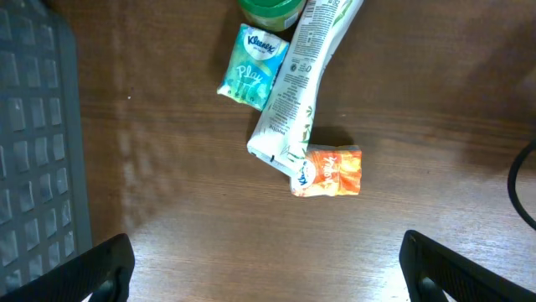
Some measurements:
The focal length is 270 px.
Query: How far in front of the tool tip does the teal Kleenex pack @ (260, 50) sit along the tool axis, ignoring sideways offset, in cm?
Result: 21.4 cm
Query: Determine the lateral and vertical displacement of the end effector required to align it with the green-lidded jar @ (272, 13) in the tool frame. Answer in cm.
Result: right 0.3 cm / up 7.6 cm
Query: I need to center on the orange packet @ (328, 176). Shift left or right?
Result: right
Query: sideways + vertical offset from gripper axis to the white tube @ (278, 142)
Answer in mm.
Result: right 10 mm / down 42 mm
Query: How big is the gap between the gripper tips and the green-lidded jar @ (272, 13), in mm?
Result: 196 mm
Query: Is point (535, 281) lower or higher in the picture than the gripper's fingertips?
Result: lower
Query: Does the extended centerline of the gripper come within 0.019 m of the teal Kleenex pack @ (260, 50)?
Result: no
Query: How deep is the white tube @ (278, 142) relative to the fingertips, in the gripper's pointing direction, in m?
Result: 0.185 m
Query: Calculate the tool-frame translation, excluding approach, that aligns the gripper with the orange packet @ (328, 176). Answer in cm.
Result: right 6.5 cm / down 8.1 cm
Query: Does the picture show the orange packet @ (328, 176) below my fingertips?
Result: no
